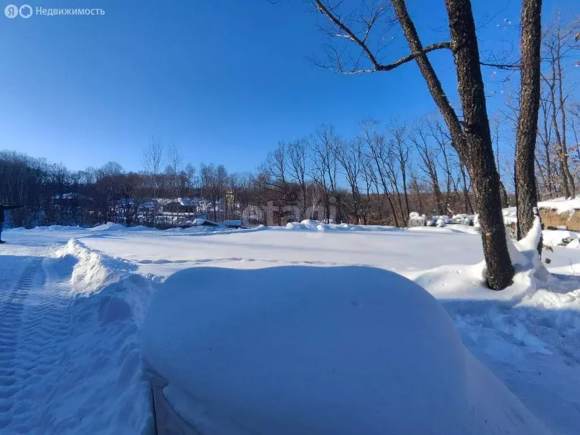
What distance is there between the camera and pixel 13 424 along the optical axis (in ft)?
5.66

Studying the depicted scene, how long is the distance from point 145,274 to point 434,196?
31.5m

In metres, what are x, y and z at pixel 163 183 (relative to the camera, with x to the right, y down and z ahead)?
(-12.29, -3.29, 28.12)

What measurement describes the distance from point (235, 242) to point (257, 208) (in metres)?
23.5

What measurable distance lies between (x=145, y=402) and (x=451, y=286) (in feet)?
11.8

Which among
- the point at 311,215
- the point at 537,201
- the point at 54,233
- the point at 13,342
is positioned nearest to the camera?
the point at 13,342

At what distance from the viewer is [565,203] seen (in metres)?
11.9

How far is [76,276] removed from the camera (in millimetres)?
5297

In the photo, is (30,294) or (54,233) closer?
(30,294)

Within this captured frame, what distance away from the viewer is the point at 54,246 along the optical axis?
996 centimetres

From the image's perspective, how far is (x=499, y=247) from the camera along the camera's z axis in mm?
3580

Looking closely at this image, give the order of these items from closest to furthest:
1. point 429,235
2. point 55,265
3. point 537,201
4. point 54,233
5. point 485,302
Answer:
point 485,302
point 537,201
point 55,265
point 429,235
point 54,233

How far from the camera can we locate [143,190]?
3050cm

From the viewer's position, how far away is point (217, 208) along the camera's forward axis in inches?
1583

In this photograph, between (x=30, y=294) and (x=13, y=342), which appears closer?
(x=13, y=342)

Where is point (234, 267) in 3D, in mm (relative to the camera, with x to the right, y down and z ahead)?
(-1042, 926, 5387)

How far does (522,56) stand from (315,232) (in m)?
9.69

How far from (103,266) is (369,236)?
8.72 meters

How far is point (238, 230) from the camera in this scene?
51.6 ft

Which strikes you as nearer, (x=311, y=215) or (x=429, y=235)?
(x=429, y=235)

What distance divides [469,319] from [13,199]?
168 ft

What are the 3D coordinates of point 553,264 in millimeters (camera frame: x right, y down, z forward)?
(4947, 889, 5422)

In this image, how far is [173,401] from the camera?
133cm
